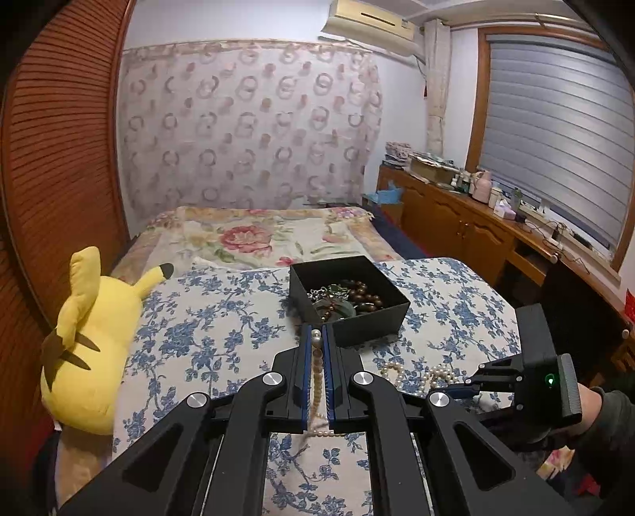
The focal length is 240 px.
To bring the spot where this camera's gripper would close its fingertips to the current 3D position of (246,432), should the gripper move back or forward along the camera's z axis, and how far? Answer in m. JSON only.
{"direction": "back", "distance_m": 0.075}

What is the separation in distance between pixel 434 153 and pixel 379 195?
73.0cm

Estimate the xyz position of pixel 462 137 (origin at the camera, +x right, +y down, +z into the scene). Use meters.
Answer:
(1.280, -1.167, 1.638)

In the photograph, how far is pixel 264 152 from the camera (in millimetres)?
1857

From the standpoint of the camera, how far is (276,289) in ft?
1.295

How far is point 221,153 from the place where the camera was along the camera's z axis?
1737mm

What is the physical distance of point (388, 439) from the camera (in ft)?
0.168

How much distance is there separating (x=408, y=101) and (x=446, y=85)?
0.454 m

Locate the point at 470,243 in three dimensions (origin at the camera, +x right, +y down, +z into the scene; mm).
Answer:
(1008, -174, 1374)

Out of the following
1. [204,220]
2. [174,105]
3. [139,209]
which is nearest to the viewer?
[204,220]

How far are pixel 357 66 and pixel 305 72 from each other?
49.1 cm

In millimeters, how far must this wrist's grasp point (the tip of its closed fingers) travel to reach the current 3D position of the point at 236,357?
187

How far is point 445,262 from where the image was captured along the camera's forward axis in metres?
0.533

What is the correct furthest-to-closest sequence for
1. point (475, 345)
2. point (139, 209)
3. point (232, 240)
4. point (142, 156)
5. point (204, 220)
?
point (139, 209)
point (142, 156)
point (204, 220)
point (232, 240)
point (475, 345)

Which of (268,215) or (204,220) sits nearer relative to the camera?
(204,220)

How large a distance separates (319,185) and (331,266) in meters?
1.951

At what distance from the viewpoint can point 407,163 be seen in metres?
1.934

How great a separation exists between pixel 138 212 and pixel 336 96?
203.1 centimetres

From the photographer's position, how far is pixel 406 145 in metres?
2.140

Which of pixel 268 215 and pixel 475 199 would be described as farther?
pixel 475 199

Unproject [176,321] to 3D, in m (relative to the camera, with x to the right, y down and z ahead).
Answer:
(-0.204, 0.074, 0.306)

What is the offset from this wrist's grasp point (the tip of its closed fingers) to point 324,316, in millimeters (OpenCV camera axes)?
(11, 29, 207)

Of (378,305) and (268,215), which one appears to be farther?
(268,215)

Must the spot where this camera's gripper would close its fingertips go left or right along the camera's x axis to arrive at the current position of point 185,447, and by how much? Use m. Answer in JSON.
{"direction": "left", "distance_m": 0.035}

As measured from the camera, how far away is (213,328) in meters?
0.308

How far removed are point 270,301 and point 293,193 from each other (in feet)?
6.340

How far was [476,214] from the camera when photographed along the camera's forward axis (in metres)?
1.305
